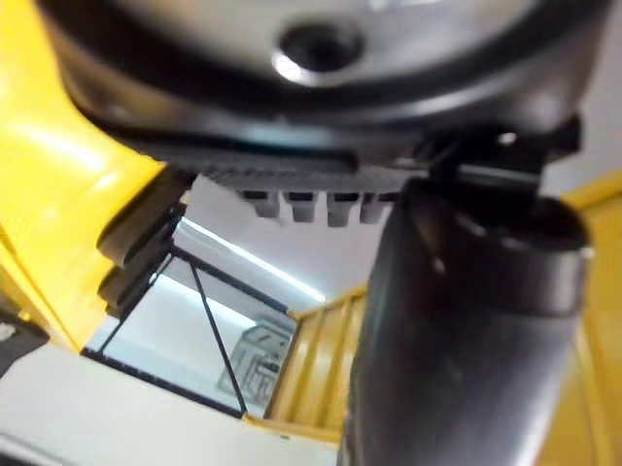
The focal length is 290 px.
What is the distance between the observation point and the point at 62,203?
299 millimetres

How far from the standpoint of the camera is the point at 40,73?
17.3 cm

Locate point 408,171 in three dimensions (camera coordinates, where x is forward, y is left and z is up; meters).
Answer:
(0.063, -0.018, 0.017)

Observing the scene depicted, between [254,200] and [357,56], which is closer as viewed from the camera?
[357,56]

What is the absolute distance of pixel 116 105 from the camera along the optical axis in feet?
0.16

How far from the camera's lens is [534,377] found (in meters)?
0.05

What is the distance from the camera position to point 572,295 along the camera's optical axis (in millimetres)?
45

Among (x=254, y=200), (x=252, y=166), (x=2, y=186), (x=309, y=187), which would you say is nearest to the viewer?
(x=252, y=166)

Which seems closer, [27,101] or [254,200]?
[254,200]

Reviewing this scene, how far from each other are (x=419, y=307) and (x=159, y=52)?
6.0cm

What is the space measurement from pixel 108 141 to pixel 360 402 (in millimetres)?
367

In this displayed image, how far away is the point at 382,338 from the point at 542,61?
55 mm

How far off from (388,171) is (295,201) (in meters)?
0.05

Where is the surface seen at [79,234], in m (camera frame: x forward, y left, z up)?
(0.392, 0.331, 0.020)

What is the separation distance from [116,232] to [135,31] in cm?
50.6

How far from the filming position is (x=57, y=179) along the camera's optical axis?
26.4cm

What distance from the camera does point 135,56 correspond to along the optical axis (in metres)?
0.04

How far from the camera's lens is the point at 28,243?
0.934 ft

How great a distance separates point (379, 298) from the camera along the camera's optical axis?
6.6 centimetres

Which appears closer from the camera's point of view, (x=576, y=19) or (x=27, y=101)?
(x=576, y=19)

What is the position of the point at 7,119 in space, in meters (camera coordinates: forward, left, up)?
(0.170, 0.192, 0.078)

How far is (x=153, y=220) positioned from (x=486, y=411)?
0.52 metres

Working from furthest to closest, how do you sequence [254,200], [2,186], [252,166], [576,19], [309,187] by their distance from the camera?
[2,186]
[254,200]
[309,187]
[252,166]
[576,19]
